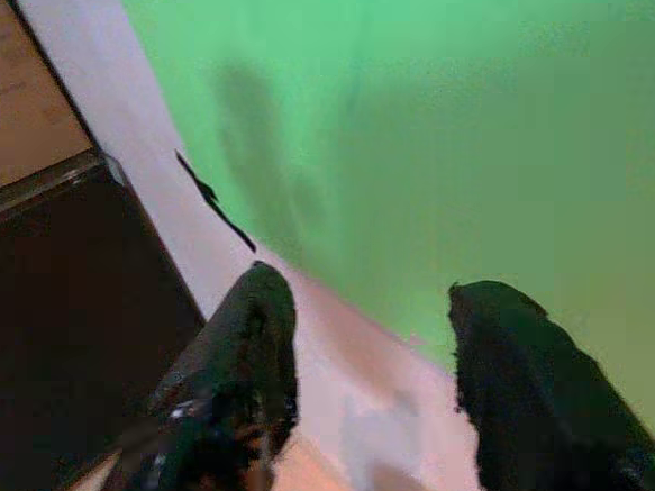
Query: What is the depth value of pixel (2, 83)? Answer in a sentence.
Result: The distance between the camera and pixel (2, 83) comes out to 67.5 cm.
Query: What's the range from the camera to pixel (483, 9)? Answer in a sentence.
Result: Seen from the camera, pixel (483, 9) lies at a depth of 13.7 cm.
Query: Which one's nearer, pixel (327, 190) or pixel (188, 407)? Answer in a sentence.
Result: Between pixel (327, 190) and pixel (188, 407), the one closer to the camera is pixel (188, 407).
Query: Estimate the real-world distance between pixel (327, 190) and pixel (483, 9). Answer in a sentence.
Result: The actual distance between pixel (327, 190) and pixel (483, 9) is close to 14.5 cm.
Query: What's the distance to pixel (238, 111) from the camera position? Answer in a sentence.
Result: Measured from the camera, pixel (238, 111) is 30.1 cm away.
Query: How far is pixel (71, 181) from me, looking through this camera? Answer in a sentence.
Result: Pixel (71, 181) sits 72.1 cm from the camera.
